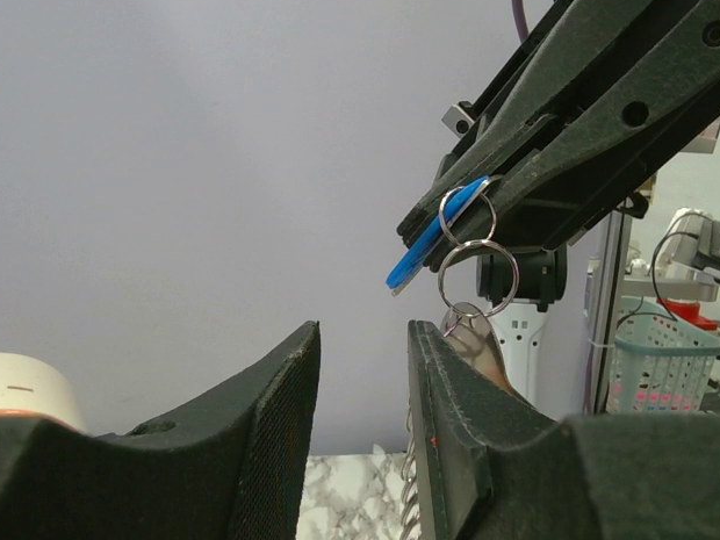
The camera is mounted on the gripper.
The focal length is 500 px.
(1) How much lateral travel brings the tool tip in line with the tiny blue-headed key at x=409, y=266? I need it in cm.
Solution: 1.4cm to the right
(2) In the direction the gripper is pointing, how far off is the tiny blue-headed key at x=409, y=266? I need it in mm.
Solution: 18mm
